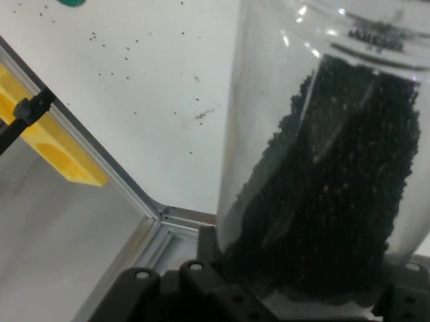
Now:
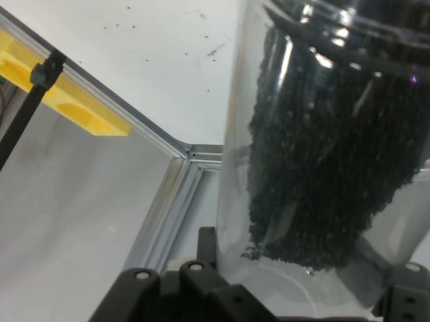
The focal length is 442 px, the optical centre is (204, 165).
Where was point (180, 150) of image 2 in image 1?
[153, 211]
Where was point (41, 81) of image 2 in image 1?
[24, 116]
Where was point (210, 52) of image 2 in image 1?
[199, 115]
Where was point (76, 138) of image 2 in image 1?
[50, 182]
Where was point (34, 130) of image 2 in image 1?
[8, 167]
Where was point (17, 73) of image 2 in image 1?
[2, 105]
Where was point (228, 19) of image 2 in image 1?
[221, 86]
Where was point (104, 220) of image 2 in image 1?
[59, 271]
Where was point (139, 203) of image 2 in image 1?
[99, 259]
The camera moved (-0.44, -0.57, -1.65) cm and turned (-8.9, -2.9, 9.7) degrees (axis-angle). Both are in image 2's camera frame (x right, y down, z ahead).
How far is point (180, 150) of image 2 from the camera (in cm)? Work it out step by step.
Match in image 1: (153, 211)
Lens distortion: small
With the camera's turn undone = (153, 211) rotated by (8.9, 2.9, -9.7) degrees = (178, 148)
Shift in x = 178 − 180 = -2 px, too small to triangulate
Depth by eye ≈ 102.5 cm
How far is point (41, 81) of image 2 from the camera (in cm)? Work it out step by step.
Match in image 1: (24, 116)
Lens distortion: small
With the camera's turn undone = (24, 116) rotated by (8.9, 2.9, -9.7) degrees = (34, 77)
Shift in x = 34 − 41 = -7 px, too small to triangulate
Depth by eye ≈ 68.5 cm
